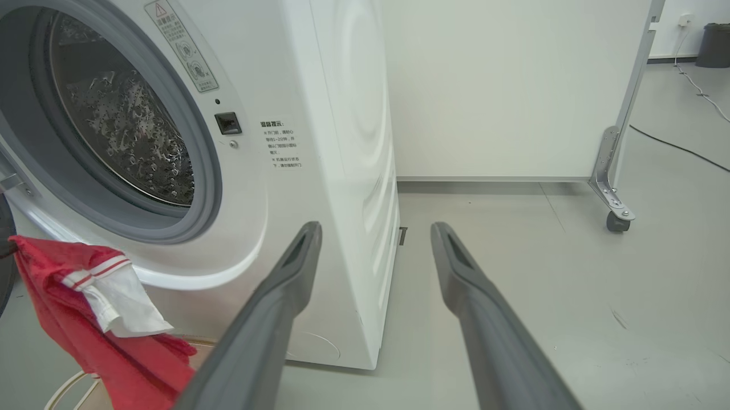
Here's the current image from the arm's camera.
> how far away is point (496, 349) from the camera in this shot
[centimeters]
approx. 6.0 centimeters
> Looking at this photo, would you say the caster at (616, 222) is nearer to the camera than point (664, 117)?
yep
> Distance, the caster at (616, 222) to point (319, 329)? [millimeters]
approx. 776 millimeters
